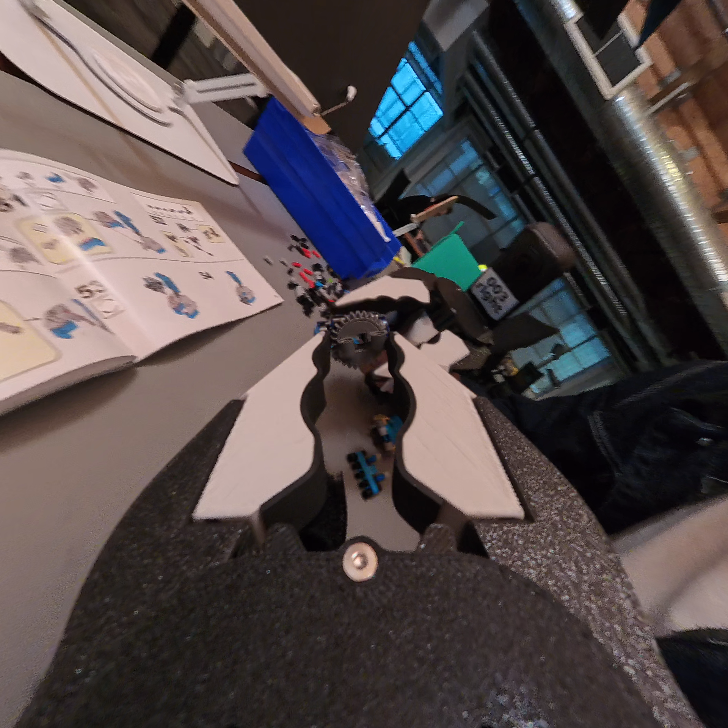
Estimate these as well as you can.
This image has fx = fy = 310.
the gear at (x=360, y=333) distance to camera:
0.147 meters.
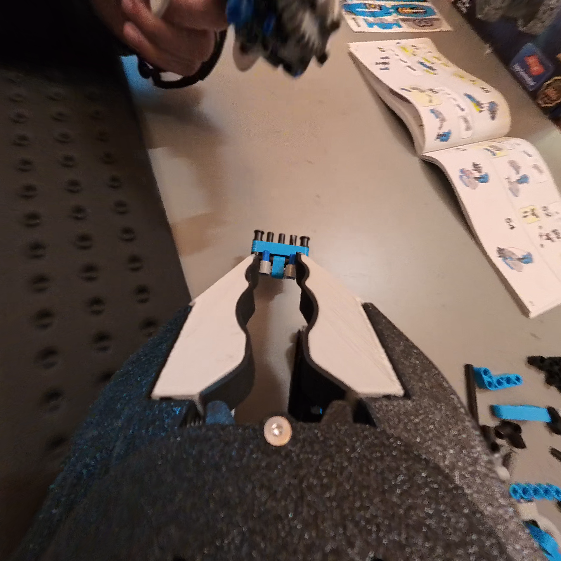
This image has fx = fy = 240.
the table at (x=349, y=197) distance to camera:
0.220 meters.
